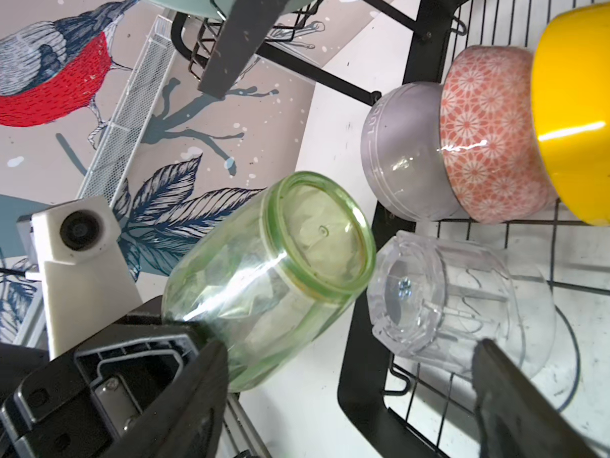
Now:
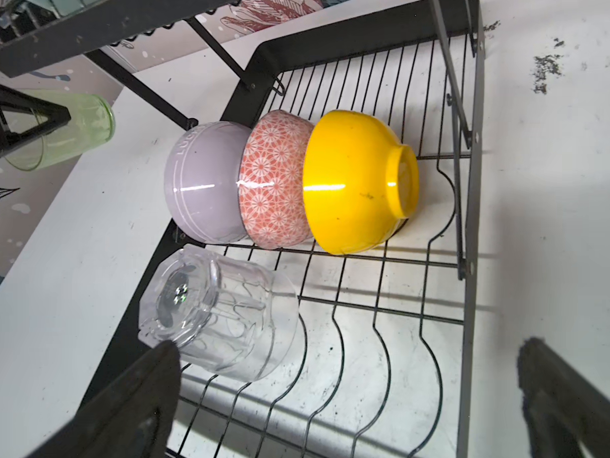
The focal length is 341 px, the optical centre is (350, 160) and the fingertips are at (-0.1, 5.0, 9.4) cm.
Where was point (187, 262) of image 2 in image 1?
[404, 251]
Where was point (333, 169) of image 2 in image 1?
[589, 100]
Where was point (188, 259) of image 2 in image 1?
[404, 248]
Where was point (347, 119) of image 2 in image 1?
[594, 16]
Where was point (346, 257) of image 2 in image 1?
out of view
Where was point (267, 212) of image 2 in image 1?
[487, 181]
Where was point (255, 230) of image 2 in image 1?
[474, 204]
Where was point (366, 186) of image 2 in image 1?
out of view
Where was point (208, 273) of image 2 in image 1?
[430, 267]
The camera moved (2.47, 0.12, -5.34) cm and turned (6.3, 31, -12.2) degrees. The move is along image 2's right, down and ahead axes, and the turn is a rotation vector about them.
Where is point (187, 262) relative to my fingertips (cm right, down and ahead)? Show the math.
Match in image 1: (404, 251)
Lens distortion: small
Without the rotation = (404, 251) rotated by (-6.3, -31, 12.2) degrees = (183, 292)
Parallax in y = 292 − 262 = 30 px
Pixels from centre = 292 − 160 = 132 px
Depth = (focal length × move down − pixels from centre × move ahead) ÷ parallax = (341 × 0.12 − 132 × (-5.34)) ÷ 30 = (40.92 − (-704.88)) ÷ 30 = 745.8 ÷ 30 = 24.9 cm
Right of the camera ≈ -12.0 cm
Down from the camera ≈ 7.0 cm
From the fingertips = (right, down, depth) − fingertips = (-12.0, 7.0, 24.9) − (-0.1, 5.0, 9.4) = (-11.9, 2.0, 15.5) cm
If I closed now, would that point be between the fingertips? no
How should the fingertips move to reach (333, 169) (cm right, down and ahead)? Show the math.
Match in image 1: (589, 100)
Lens distortion: small
Without the rotation = (589, 100) rotated by (-6.3, -31, 12.2) degrees = (376, 170)
Parallax in x = 376 − 333 = 43 px
Pixels from centre = 376 − 350 = 26 px
Depth = (focal length × move right − pixels from centre × move ahead) ÷ parallax = (341 × 2.47 − 26 × (-5.34)) ÷ 43 = (842.27 − (-138.84)) ÷ 43 = 981.11 ÷ 43 = 22.8 cm
Right of the camera = (x − centre x) × depth ÷ focal length = (333 − 350) × 22.8 ÷ 341 = -1.1 cm
Down from the camera = (y − centre y) × depth ÷ focal length = (169 − 160) × 22.8 ÷ 341 = 0.6 cm
From the fingertips = (right, down, depth) − fingertips = (-1.1, 0.6, 22.8) − (-0.1, 5.0, 9.4) = (-1.0, -4.4, 13.4) cm
If I closed now, would that point be between the fingertips? no
